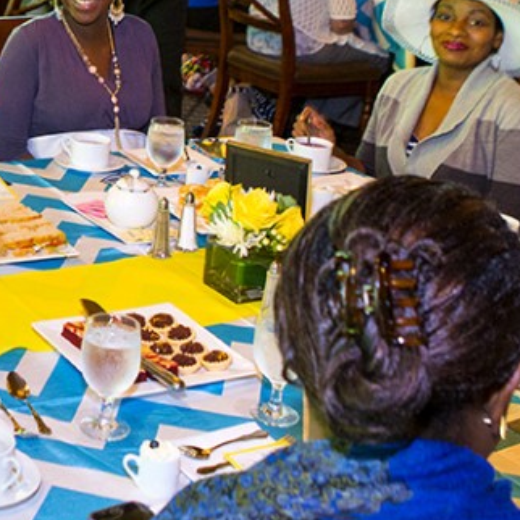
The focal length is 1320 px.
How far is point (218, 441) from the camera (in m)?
1.59
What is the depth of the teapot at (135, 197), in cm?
235.7
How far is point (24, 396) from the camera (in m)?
1.72
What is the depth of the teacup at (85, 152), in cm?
278.5
